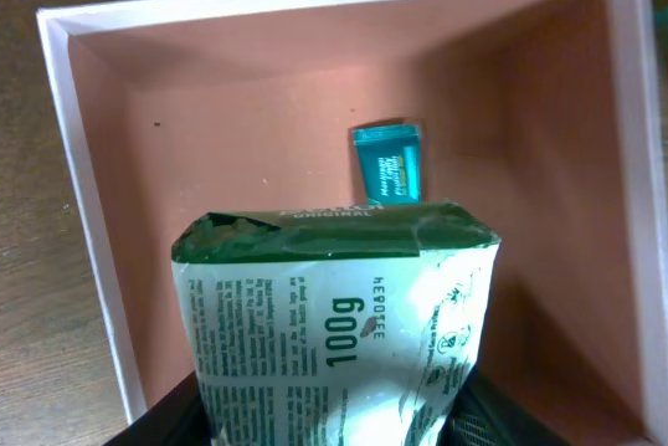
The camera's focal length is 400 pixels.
### Would carrying the box near column 212, row 91 to the crinkled green-and-white packet move it farther from the camera or closer to the camera?
Options: closer | farther
closer

### Which horizontal direction does the box near column 212, row 91 take toward the crinkled green-and-white packet in this image, right or left?
Options: left | right
right

### In the camera image, is the box near column 212, row 91 up or down from the crinkled green-and-white packet?
Options: down | up
up

